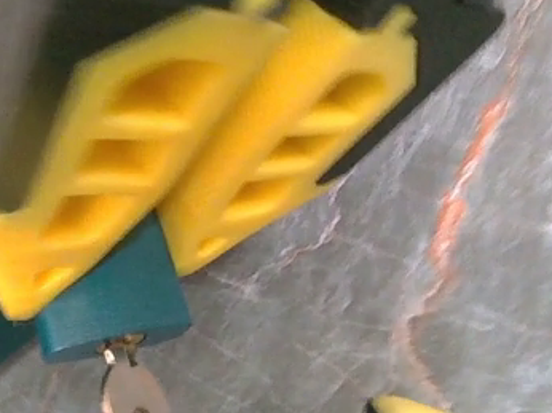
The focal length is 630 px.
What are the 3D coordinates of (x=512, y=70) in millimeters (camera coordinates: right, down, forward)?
(68, -39, 185)

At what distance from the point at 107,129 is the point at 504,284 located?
0.120m

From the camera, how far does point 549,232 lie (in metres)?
0.160

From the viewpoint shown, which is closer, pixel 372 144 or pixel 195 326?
pixel 372 144

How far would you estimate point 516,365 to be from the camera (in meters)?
0.147

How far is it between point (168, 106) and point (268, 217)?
0.040 m

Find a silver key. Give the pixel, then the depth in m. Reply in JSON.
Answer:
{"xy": [126, 396], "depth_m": 0.098}

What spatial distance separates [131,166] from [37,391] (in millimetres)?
120

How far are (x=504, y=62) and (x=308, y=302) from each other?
91 millimetres

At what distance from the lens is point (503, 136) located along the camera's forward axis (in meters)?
0.175

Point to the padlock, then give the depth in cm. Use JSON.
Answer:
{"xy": [110, 306], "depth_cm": 9.8}

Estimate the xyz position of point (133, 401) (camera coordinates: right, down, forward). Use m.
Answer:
(-0.023, 0.031, 0.098)

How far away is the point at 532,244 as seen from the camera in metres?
0.159

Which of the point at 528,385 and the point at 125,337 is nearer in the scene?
the point at 125,337

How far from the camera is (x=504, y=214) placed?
16.4 centimetres

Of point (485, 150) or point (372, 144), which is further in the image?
point (485, 150)

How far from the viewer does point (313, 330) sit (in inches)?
6.34

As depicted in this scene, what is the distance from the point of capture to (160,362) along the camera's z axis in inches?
6.54

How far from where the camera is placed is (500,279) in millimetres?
157
